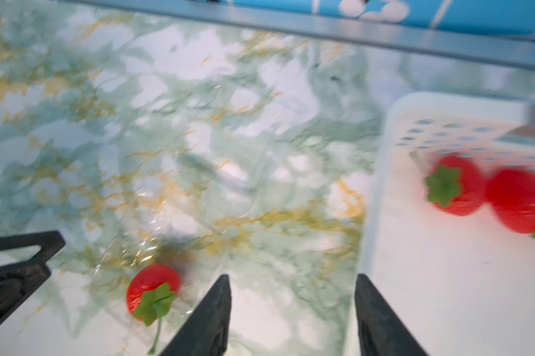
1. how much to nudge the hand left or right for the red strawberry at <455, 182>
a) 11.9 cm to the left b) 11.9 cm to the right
b
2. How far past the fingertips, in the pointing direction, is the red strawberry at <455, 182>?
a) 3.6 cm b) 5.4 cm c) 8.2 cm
c
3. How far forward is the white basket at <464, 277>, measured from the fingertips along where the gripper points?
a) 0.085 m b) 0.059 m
b
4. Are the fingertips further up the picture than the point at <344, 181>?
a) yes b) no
b
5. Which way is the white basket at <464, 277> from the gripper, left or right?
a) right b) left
a
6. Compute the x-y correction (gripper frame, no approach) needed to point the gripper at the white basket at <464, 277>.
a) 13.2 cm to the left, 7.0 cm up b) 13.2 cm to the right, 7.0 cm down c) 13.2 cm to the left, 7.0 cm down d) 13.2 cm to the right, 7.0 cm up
b
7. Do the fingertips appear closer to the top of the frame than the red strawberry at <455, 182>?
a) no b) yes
a
